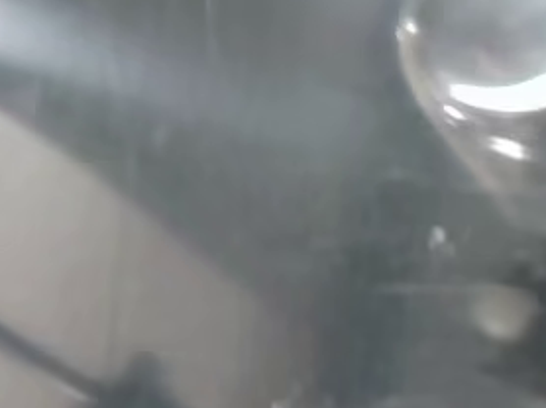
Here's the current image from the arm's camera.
What is the depth value of pixel (321, 97)?
Answer: In camera coordinates, pixel (321, 97) has a depth of 17.8 cm.
Between pixel (95, 101) and pixel (444, 167), which is at greater depth?
Answer: From the camera's viewpoint, the farther of pixel (95, 101) and pixel (444, 167) is pixel (95, 101).
What is the Euclidean distance between pixel (95, 101) and pixel (230, 226)?
Answer: The distance separating pixel (95, 101) and pixel (230, 226) is roughly 4.1 cm.
How far does pixel (291, 373) lie from the point of view of this shot?
Answer: In camera coordinates, pixel (291, 373) has a depth of 16.3 cm.
